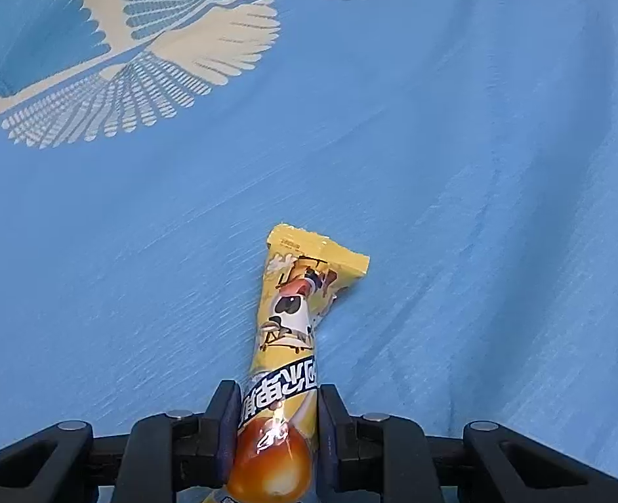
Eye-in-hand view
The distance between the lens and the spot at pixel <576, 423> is 134 millimetres.
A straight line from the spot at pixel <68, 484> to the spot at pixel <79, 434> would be 16 millimetres long.
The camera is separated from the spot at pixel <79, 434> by 82 millimetres.
